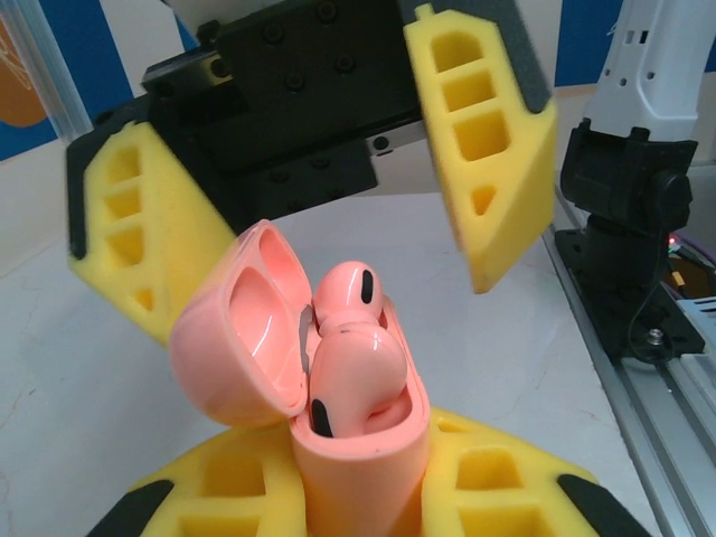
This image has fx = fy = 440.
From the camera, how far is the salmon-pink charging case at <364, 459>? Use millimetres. About 56 mm.
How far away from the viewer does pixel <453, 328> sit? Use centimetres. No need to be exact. About 39 cm.
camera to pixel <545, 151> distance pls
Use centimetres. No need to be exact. About 9 cm.
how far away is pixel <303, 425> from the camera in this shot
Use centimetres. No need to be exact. About 6 cm.
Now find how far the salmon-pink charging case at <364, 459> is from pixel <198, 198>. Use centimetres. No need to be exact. About 10 cm.
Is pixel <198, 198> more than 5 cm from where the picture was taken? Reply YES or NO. YES.
